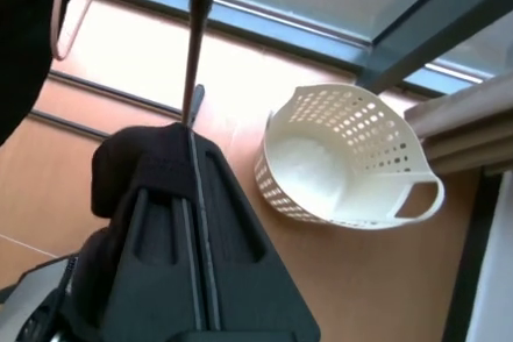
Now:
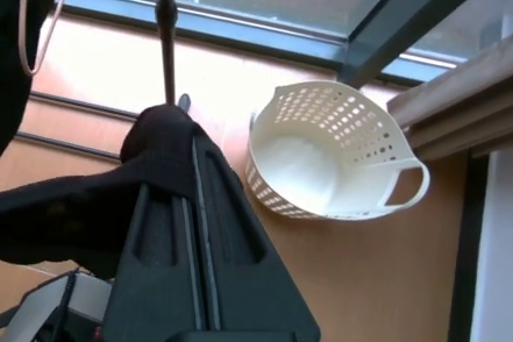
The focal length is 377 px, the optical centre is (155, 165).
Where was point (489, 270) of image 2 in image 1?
[489, 289]
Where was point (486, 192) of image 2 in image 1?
[495, 211]
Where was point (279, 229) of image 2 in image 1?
[283, 230]
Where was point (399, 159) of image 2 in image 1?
[414, 172]
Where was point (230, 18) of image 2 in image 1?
[254, 10]
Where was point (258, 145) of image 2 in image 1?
[271, 144]
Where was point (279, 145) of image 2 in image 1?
[291, 145]
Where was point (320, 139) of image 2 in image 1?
[333, 142]
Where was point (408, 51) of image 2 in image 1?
[434, 62]
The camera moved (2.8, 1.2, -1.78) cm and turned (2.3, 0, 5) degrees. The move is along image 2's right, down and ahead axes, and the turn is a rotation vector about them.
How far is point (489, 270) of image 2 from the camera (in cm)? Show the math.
In image 1: (489, 289)
Lens distortion: too large to triangulate
Estimated depth: about 109.3 cm
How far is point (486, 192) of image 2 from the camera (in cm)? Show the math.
In image 1: (495, 211)
Lens distortion: too large to triangulate
Estimated depth: about 116.5 cm
